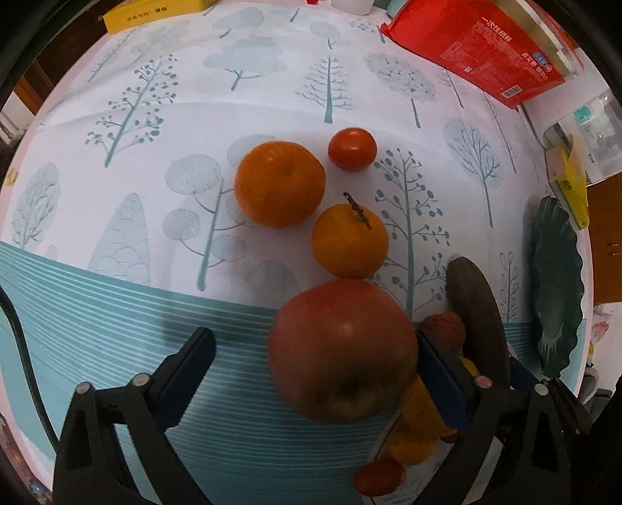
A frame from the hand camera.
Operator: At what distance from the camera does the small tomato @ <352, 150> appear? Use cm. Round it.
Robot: 13 cm.
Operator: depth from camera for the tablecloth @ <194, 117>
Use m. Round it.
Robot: 0.13 m.
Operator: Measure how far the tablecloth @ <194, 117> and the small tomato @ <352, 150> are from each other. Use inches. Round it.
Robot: 5 in.
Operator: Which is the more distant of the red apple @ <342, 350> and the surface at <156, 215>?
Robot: The surface at <156, 215>.
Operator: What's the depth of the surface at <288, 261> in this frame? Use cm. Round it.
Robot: 14 cm.
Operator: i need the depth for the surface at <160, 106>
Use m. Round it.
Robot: 0.13 m.
